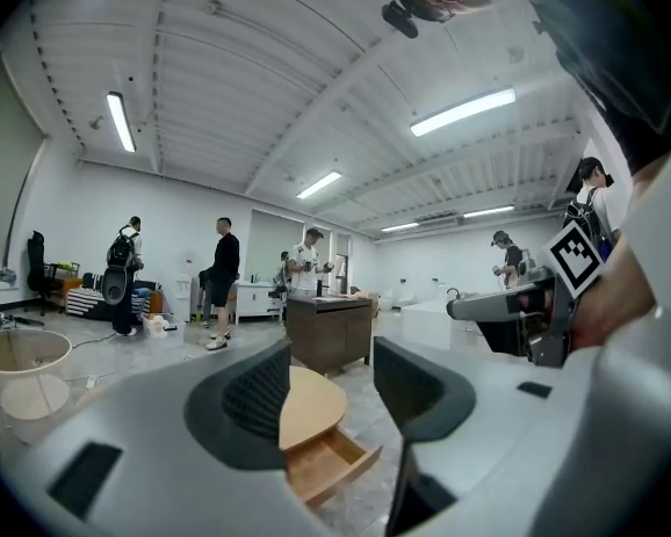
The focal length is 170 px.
If I'm looking through this camera, how far away is pixel (177, 268) (metres)? Return JSON.

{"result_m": 2.52}

Let me know the depth of pixel (367, 407). Report lengths in metres. Return JSON.

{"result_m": 1.05}

Not the pixel distance, the real one: how far is pixel (177, 268) from pixel (367, 407) (metres)? Return JSON.

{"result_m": 3.57}

